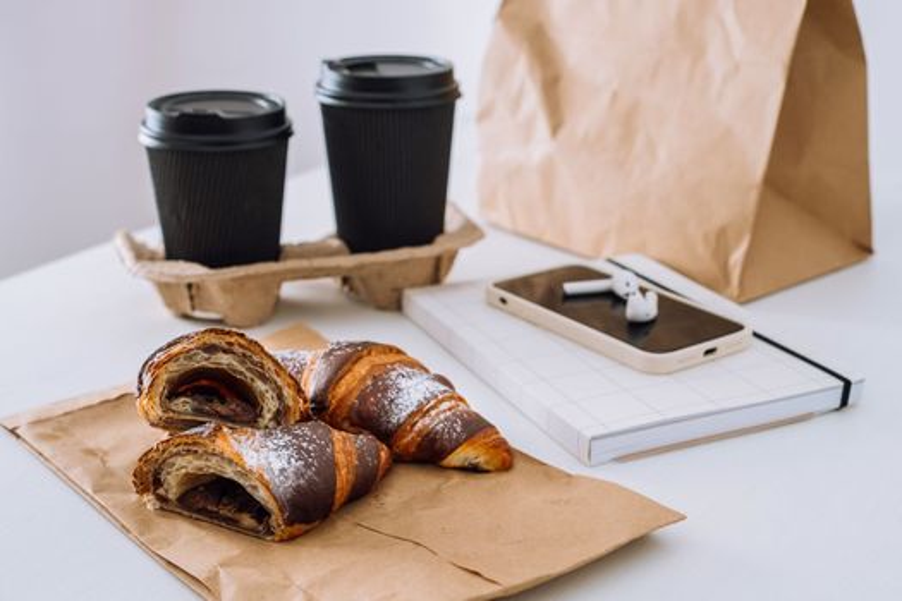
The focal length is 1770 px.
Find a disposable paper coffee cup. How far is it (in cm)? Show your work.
Pixel: (389, 146)
Opposite edges: (387, 57), (389, 248)
Apparent span = √((389 - 387)² + (248 - 57)²) = 191 px
True span ≈ 11.1 cm
Depth = focal length × true span / apparent span = 1770 × 11.1 / 191 = 102.9 cm
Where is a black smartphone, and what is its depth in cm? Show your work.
Pixel: (612, 327)
Opposite edges: (488, 289), (743, 347)
Apparent span = √((743 - 488)² + (347 - 289)²) = 262 px
True span ≈ 14.1 cm
Depth = focal length × true span / apparent span = 1770 × 14.1 / 262 = 95.3 cm
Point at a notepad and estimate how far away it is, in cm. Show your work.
Pixel: (617, 390)
Opposite edges: (404, 311), (854, 400)
Apparent span = √((854 - 404)² + (400 - 311)²) = 459 px
True span ≈ 23.6 cm
Depth = focal length × true span / apparent span = 1770 × 23.6 / 459 = 91.0 cm
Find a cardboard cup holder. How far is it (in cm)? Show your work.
Pixel: (294, 261)
Opposite edges: (129, 272), (480, 237)
Apparent span = √((480 - 129)² + (272 - 237)²) = 353 px
True span ≈ 20.3 cm
Depth = focal length × true span / apparent span = 1770 × 20.3 / 353 = 101.8 cm
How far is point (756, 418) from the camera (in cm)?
89.7
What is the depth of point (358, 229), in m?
1.06
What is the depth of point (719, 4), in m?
1.03
